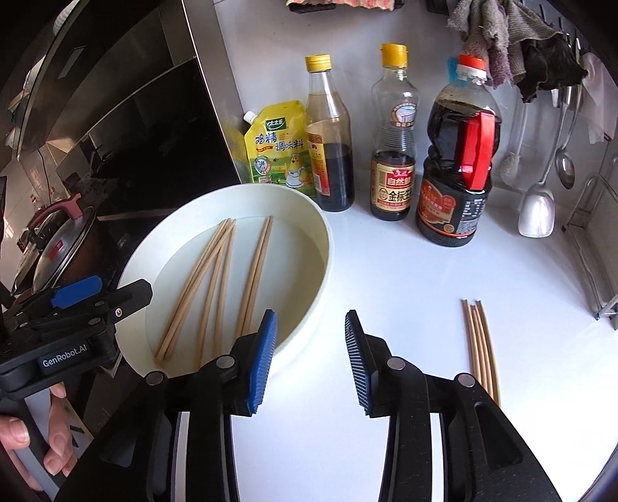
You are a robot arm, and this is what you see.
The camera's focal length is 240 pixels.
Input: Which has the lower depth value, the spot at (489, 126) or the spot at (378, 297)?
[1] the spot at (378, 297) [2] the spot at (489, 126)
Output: 2
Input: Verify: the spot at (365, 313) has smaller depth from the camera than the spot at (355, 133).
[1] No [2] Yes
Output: 2
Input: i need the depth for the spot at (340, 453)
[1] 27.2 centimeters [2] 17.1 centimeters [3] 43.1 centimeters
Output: 2
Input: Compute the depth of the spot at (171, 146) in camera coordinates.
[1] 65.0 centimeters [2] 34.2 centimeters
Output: 2
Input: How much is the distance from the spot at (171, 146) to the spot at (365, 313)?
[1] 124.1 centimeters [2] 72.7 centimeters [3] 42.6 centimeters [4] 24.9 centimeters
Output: 3
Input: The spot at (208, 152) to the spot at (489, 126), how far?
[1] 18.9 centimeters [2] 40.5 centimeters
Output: 2
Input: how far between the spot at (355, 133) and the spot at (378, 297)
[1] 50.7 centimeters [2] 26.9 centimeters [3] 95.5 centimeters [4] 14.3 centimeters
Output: 2
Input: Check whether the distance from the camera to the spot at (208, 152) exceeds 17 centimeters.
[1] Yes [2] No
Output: 1
